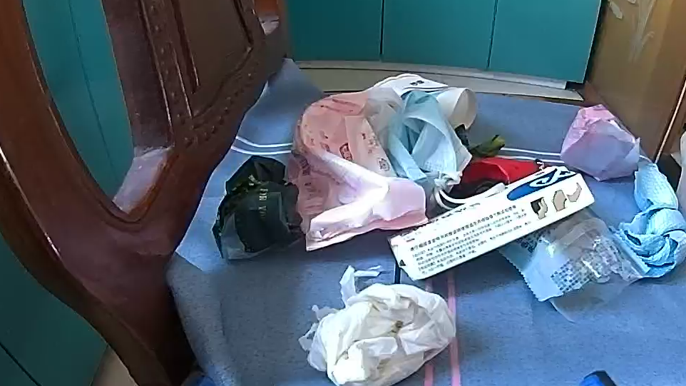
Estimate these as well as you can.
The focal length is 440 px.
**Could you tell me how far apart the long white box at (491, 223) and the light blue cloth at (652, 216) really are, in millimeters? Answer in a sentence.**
The vector from the long white box at (491, 223) to the light blue cloth at (652, 216) has a length of 151 mm.

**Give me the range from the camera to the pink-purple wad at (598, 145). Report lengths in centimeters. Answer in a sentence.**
From where the picture was taken, the pink-purple wad at (598, 145) is about 34.9 cm away.

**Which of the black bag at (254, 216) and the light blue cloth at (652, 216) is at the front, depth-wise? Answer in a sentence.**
Of the black bag at (254, 216) and the light blue cloth at (652, 216), nearest the camera position is the black bag.

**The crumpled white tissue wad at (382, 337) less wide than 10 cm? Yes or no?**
yes

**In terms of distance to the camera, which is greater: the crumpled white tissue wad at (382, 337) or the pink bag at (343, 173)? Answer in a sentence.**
Comparing the pink bag at (343, 173) and the crumpled white tissue wad at (382, 337), the more distant object is the pink bag.

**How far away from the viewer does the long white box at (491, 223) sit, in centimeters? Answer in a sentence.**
Looking through the camera, the long white box at (491, 223) is about 26.8 cm away.

